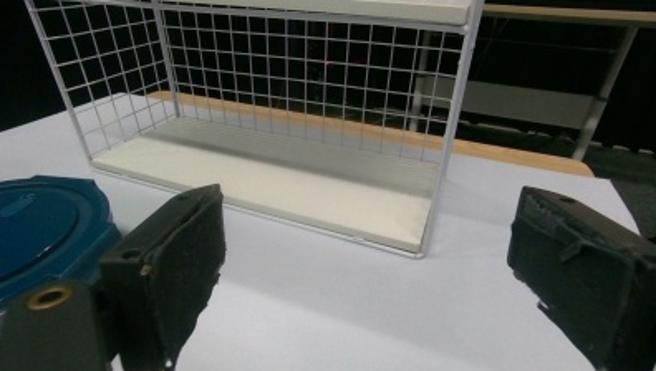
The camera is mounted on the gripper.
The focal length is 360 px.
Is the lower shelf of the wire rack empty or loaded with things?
The lower shelf is empty.
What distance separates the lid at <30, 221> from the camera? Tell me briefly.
It's 23.9 cm away.
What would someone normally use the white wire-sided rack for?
Storing or displaying things
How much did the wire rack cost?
Can't tell from the photo
